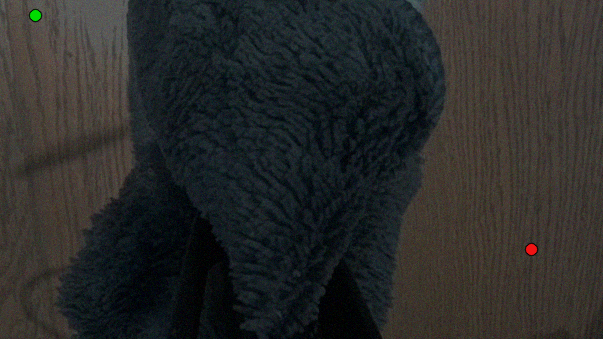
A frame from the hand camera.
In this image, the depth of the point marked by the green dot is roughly 43 centimeters.
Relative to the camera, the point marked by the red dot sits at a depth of 53 centimeters.
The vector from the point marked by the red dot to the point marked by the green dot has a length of 41 centimeters.
